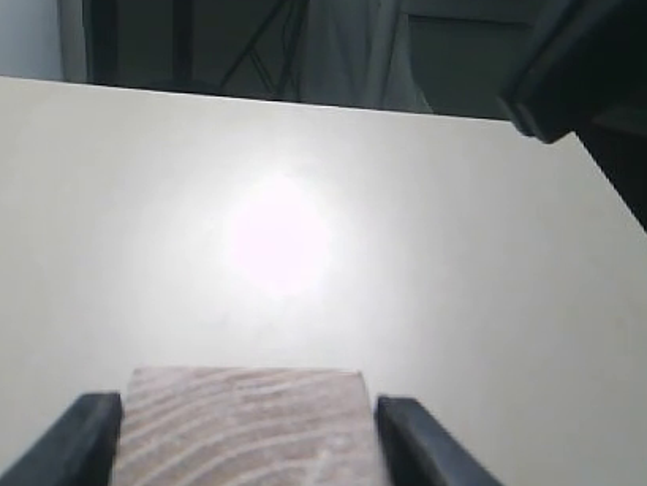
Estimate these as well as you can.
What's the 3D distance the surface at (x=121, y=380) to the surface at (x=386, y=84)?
147.8cm
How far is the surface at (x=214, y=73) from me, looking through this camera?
241.1cm
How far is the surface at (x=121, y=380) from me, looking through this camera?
45.2cm
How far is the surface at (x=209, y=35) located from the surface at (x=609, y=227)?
224.8cm
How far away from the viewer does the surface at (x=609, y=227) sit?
68.4cm
